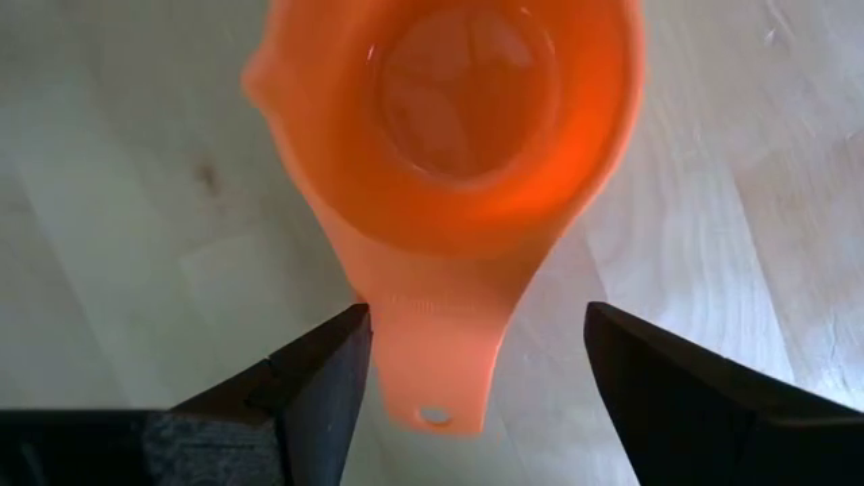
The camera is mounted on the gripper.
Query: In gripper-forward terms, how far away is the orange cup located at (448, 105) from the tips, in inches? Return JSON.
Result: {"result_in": 1.4}
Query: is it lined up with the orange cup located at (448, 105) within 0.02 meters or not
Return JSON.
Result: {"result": false}
